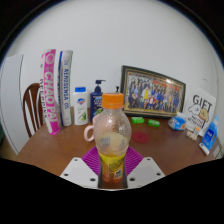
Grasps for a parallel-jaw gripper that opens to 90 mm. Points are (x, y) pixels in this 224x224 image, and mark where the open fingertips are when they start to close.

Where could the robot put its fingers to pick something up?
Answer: [[130, 119], [138, 124]]

